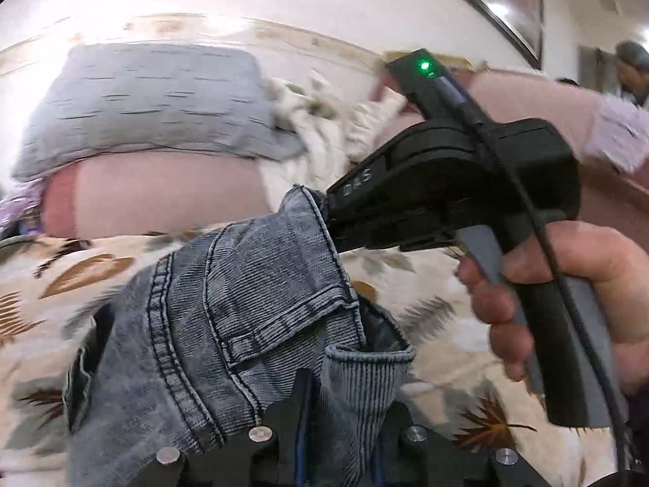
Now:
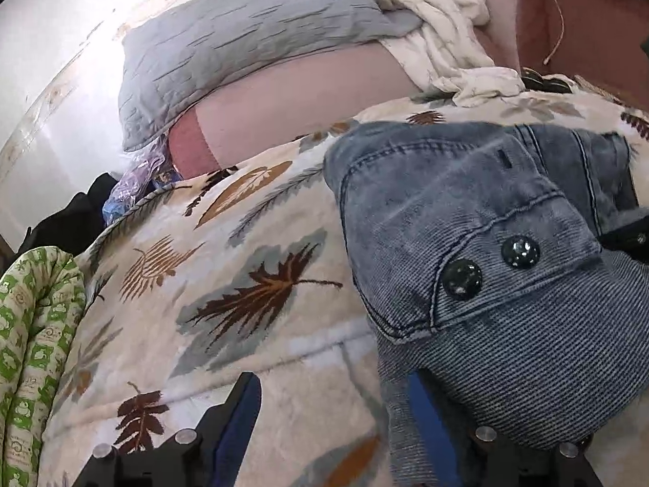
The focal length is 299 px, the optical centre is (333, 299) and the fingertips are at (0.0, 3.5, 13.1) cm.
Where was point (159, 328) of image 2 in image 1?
out of view
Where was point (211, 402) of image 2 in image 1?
[35, 480]
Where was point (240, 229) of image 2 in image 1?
[73, 321]
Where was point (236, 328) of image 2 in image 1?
[57, 423]
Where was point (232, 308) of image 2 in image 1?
[56, 402]
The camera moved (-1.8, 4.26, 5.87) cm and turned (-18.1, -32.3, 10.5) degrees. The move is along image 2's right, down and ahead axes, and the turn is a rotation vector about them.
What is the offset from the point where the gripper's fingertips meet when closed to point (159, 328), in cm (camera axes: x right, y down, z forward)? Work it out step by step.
In image 1: out of view, so can't triangulate
Depth ~ 25.5 cm
Right of the camera ~ -16.8 cm
Down from the camera ~ 2.8 cm
From the fingertips = (right, down, depth) - fingertips = (-16.8, 2.8, 25.5) - (0.0, 3.5, 13.1) = (-16.8, -0.7, 12.4) cm
Between the fingers? no
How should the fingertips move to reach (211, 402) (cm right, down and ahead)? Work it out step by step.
In image 1: (35, 480)
Lens distortion: too large to triangulate
Depth ~ 17.7 cm
Right of the camera ~ -8.0 cm
Down from the camera ~ 6.8 cm
From the fingertips = (right, down, depth) - fingertips = (-8.0, 6.8, 17.7) - (0.0, 3.5, 13.1) = (-8.0, 3.3, 4.6) cm
Between the fingers? no
